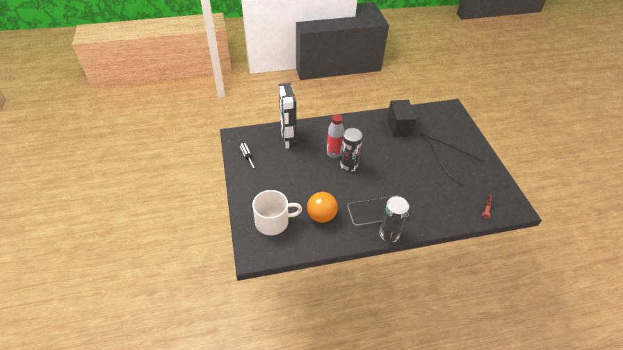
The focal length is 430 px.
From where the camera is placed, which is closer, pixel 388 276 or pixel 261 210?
pixel 261 210

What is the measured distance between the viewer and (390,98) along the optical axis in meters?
2.708

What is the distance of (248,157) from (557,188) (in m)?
1.776

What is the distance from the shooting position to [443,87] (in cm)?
279.5

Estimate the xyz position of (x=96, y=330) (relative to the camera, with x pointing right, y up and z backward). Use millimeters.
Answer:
(-860, -621, -1706)

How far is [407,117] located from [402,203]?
39.5 centimetres

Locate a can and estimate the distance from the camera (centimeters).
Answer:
(393, 219), 102.7 centimeters

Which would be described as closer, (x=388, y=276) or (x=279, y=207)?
(x=279, y=207)

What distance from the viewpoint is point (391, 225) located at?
1047 mm

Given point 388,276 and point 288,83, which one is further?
point 388,276

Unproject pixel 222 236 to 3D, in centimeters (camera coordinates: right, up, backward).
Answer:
(-41.7, -28.9, -200.7)

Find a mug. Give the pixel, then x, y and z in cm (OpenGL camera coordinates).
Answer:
(271,208), at (-10.9, -9.2, -116.5)

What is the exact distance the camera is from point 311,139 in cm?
135.0

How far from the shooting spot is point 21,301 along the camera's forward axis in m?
1.778

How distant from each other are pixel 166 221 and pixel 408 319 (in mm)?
1196

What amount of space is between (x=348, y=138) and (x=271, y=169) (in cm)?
25.5

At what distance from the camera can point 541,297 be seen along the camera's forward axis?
184.2 centimetres

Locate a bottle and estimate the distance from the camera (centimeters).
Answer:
(335,137), 123.5 centimeters

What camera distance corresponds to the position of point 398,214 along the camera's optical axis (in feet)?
3.310

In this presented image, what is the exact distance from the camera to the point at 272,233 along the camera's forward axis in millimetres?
1108
